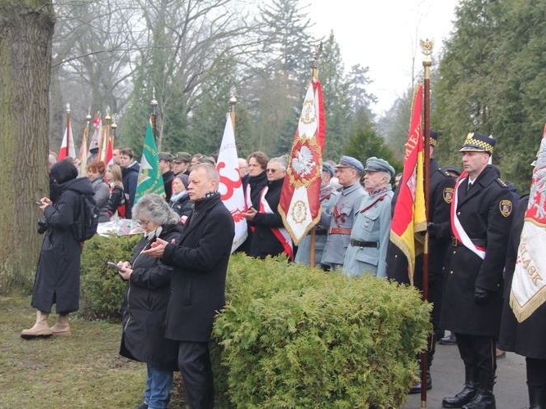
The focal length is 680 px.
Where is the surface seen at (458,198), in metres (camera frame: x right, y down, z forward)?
(1.63, -0.05, 6.01)

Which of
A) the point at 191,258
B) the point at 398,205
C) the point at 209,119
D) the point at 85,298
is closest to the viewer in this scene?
the point at 191,258

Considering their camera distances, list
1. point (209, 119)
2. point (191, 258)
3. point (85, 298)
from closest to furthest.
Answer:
point (191, 258), point (85, 298), point (209, 119)

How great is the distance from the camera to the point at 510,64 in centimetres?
2153

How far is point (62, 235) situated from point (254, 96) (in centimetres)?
3130

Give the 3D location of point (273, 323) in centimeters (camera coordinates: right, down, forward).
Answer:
(0, 78, 443)

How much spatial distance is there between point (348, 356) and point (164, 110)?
28192 millimetres

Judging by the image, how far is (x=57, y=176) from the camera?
7600 millimetres

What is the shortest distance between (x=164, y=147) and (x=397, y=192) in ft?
85.3

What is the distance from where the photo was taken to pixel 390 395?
470cm

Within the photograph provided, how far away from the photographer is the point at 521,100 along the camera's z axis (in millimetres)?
20778

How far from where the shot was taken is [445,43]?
24.8 meters

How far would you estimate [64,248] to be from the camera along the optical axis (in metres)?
7.65

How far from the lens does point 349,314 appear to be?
4.44 m

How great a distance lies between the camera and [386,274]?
644cm

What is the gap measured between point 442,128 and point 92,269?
17.7 m

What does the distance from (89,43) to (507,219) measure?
34125mm

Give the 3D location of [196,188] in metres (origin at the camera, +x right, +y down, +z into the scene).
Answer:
(-0.57, -0.12, 5.06)

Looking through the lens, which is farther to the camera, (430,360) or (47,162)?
(47,162)

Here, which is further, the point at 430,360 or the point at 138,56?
the point at 138,56

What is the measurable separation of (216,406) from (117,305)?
3853mm

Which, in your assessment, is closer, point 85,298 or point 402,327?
point 402,327

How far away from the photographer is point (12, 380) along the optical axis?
6.31m
